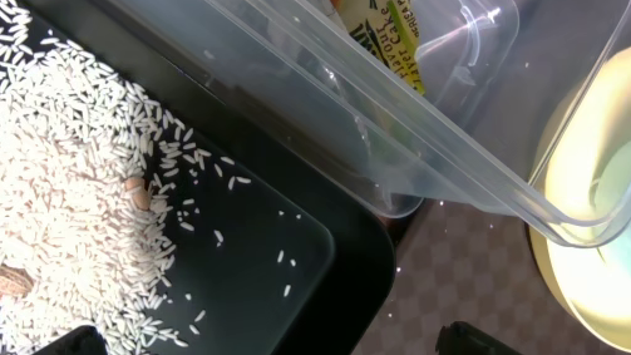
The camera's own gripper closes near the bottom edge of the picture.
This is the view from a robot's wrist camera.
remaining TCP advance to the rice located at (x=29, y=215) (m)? The approach-axis offset between the TCP and the rice located at (x=29, y=215) is 0.079 m.
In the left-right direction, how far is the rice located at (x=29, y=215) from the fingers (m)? For the fingers to line up with the rice located at (x=29, y=215), the hand should shift 0.100 m to the left.
